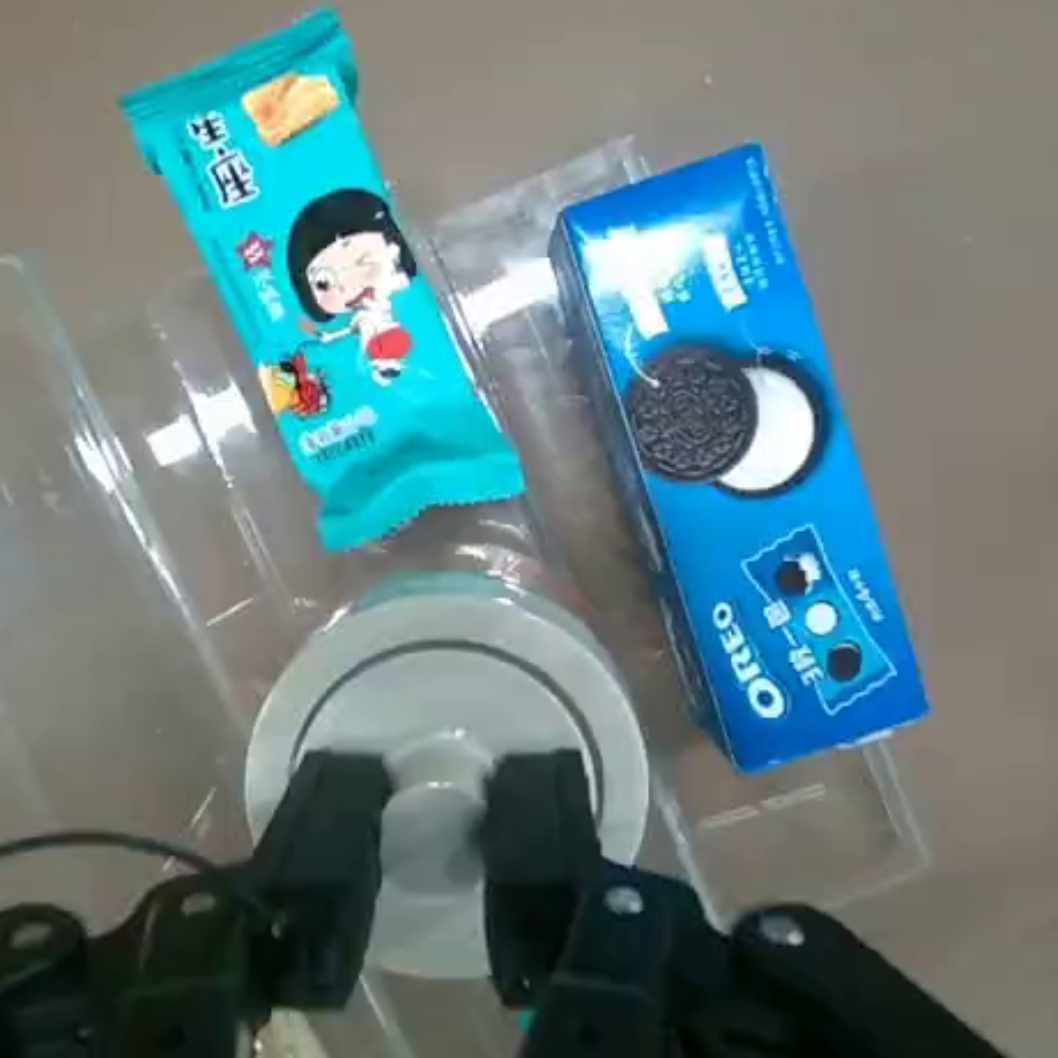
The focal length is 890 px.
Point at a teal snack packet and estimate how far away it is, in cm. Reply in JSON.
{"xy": [254, 139], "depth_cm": 20.7}
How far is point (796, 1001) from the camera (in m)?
0.089
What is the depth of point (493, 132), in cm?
32.8
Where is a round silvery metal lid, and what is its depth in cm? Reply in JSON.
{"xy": [449, 677], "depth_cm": 16.6}
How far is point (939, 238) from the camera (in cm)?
33.7
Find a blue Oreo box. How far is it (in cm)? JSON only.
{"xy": [700, 346], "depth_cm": 25.4}
